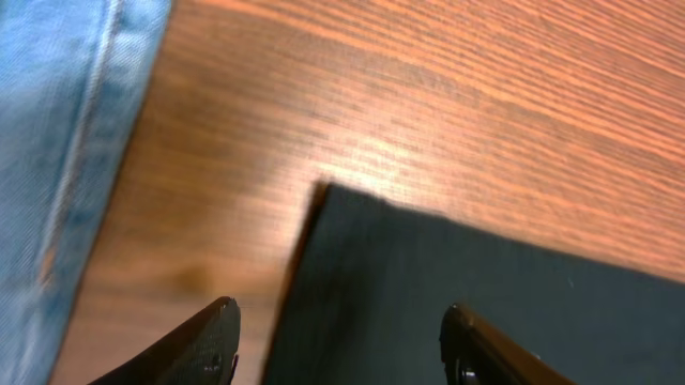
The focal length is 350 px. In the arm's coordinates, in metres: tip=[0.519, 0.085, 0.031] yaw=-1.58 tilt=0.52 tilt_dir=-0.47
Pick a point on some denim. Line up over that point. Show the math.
Denim: pixel (79, 44)
Spot straight below the gripper: (315, 282)
Gap right in the image ≈ -0.075 m
Gap up in the image ≈ 0.078 m
Image right, in the arm's axes = (cos(yaw), sin(yaw)) = (cos(-1.58), sin(-1.58)) = (-0.009, -1.000)
Image up, in the arm's axes = (-sin(yaw), cos(yaw)) = (1.000, -0.009)
Move = gap right · image right + gap up · image up = -0.075 · (-0.009, -1.000) + 0.078 · (1.000, -0.009) = (0.079, 0.074) m
Target = tip + move = (0.519, 0.085) + (0.079, 0.074) = (0.598, 0.159) m
Distance to move = √(0.079² + 0.074²) = 0.108 m
Already lined up (within 0.02 m)? 0.108 ≥ 0.02, so no
